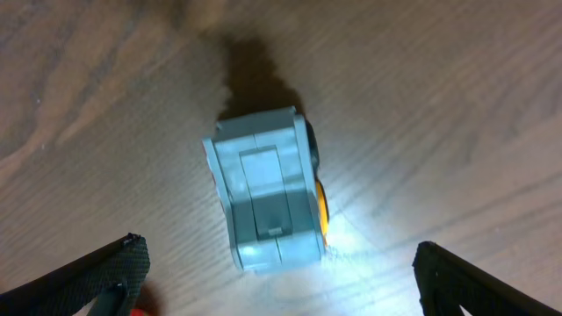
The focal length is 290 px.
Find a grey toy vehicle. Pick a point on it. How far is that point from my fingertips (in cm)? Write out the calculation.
Where the fingertips would meet: pixel (277, 261), depth: about 9.5 cm
Grey toy vehicle: pixel (262, 149), depth: about 13.1 cm
Forward = object depth - fingertip depth = 13.1 - 9.5 = 3.6 cm
Right of the fingertips: about -0.7 cm
Down from the fingertips: about -3.8 cm
Distance = sqrt(forward^2 + right^2 + down^2) = sqrt(3.6^2 + (-0.7)^2 + (-3.8)^2) = 5.3 cm
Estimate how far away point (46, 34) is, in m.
0.163
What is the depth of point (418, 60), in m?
0.179
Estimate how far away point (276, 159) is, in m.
0.132
